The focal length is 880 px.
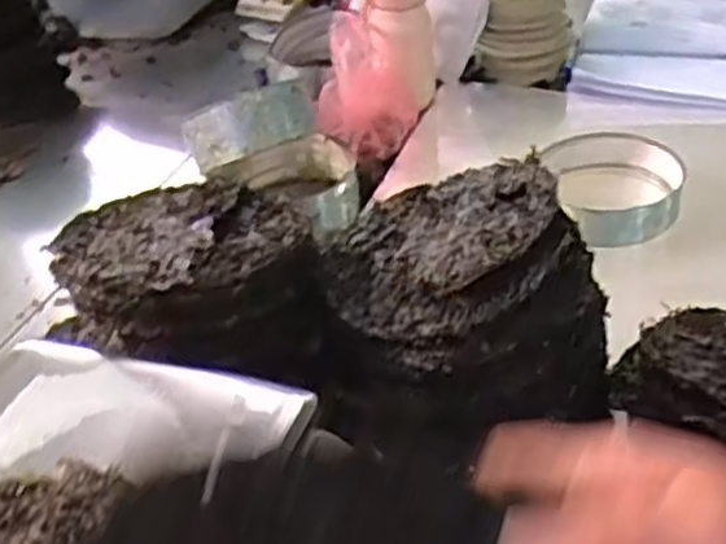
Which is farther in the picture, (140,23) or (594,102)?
(140,23)

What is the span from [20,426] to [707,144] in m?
1.145

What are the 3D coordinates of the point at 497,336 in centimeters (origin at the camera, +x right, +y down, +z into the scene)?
(9.4, 4.5, 61.8)

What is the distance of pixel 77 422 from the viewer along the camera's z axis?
1.778ft

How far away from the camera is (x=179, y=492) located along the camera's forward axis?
0.696 ft

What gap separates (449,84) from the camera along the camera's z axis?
140.4 centimetres

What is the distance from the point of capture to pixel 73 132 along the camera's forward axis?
1.502 metres

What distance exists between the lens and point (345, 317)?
2.162ft

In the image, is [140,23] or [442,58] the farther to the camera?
[140,23]

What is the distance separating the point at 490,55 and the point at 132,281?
0.939 meters

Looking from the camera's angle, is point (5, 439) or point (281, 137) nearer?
point (5, 439)

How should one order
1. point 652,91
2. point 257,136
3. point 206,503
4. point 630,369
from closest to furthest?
point 206,503
point 630,369
point 257,136
point 652,91

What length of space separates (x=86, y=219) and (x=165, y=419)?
0.246m

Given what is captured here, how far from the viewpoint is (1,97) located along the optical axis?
1441 mm

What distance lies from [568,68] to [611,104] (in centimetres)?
10.1

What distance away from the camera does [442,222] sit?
69.4cm

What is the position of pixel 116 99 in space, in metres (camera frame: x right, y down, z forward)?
(-0.430, -0.302, 1.544)

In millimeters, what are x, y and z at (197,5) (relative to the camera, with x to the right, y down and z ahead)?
(-320, -517, 1716)

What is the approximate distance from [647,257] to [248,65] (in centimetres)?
78.8

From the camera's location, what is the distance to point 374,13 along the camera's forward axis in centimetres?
129.0

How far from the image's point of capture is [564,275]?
64.6 centimetres

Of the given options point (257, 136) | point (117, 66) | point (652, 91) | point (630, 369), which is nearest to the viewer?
point (630, 369)

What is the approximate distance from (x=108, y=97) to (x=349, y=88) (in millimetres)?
499
